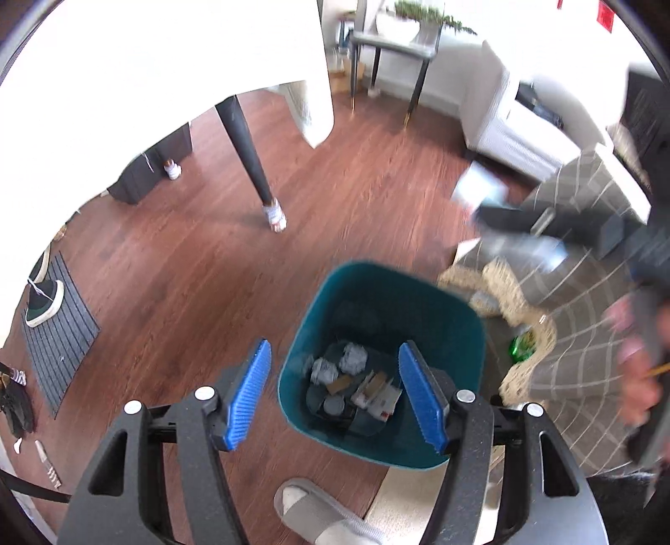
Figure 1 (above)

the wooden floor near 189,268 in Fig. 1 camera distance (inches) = 24.2
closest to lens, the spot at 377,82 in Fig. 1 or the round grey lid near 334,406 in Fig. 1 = round grey lid near 334,406 in Fig. 1
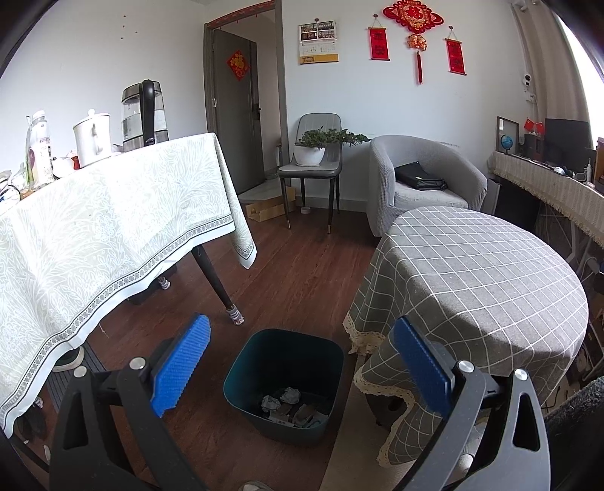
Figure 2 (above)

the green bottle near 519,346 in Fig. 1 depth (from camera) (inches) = 15.8
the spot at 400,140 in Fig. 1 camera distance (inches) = 39.9
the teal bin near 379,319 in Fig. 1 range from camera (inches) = 17.1
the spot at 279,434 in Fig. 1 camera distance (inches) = 17.5
